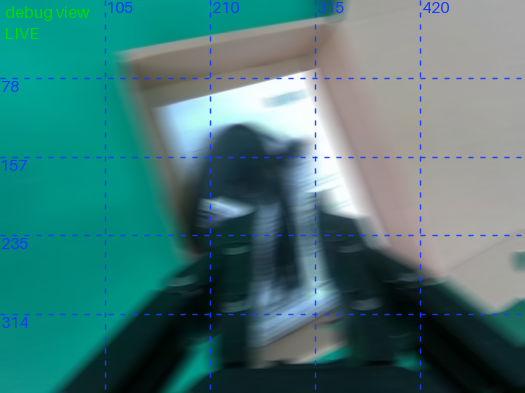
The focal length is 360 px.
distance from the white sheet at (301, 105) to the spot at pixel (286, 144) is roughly 0.04 m
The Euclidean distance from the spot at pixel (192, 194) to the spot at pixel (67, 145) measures 0.10 m.
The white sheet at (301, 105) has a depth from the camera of 0.34 m.
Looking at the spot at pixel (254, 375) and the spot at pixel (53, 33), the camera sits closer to the spot at pixel (254, 375).
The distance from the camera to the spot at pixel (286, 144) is 0.33 m.
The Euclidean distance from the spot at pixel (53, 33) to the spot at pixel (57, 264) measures 0.18 m.
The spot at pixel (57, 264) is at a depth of 0.25 m.
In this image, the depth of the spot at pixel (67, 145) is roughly 0.27 m.
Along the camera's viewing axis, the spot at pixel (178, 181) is 0.29 m out.
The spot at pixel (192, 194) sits 0.27 m from the camera.
